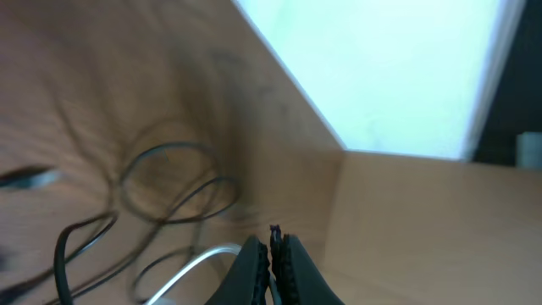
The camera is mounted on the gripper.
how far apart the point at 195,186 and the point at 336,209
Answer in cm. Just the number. 64.4
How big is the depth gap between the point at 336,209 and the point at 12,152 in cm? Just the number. 71.1
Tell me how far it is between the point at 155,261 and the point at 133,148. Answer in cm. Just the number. 15.8
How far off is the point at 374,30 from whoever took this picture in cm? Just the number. 42.7
